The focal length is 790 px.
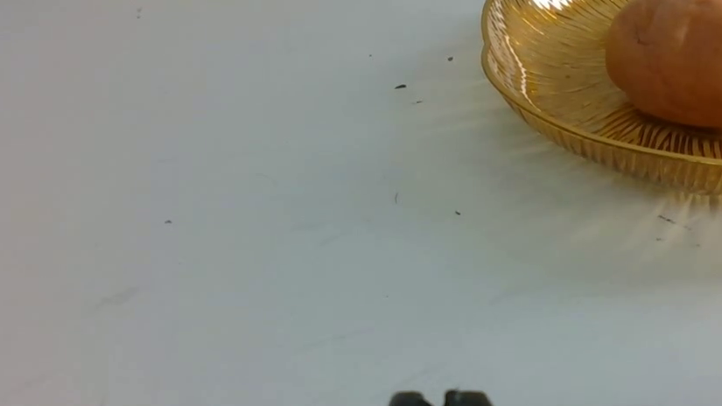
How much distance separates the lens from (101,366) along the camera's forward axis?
0.309 meters

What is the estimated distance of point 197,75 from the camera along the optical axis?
1.601 ft

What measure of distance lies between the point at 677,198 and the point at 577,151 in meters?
0.047

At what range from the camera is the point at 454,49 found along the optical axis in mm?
463

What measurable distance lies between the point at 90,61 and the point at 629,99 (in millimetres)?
342

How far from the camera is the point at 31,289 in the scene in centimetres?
35.4

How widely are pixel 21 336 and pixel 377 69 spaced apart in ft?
0.770

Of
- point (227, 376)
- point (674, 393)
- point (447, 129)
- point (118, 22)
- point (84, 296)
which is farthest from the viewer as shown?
point (118, 22)

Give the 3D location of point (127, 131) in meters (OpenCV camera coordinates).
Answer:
(-0.127, -0.039, 0.448)

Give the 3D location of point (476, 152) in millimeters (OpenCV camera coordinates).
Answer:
(55, -24, 378)

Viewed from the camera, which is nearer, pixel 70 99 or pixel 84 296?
pixel 84 296

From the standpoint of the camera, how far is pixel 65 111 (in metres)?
0.478

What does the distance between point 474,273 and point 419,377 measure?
0.183ft

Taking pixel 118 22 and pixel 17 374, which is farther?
pixel 118 22

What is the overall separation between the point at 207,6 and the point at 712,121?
1.187 ft

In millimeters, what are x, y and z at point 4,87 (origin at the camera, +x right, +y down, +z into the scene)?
(-220, -71, 516)

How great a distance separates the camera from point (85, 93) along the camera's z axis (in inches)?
19.38

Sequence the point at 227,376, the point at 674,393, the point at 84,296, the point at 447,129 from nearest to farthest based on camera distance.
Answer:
the point at 674,393 < the point at 227,376 < the point at 84,296 < the point at 447,129

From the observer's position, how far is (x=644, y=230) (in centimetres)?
31.5

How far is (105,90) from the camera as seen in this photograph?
1.609 feet

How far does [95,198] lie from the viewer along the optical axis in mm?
401

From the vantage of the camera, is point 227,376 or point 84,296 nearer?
point 227,376

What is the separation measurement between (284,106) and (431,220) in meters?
0.137
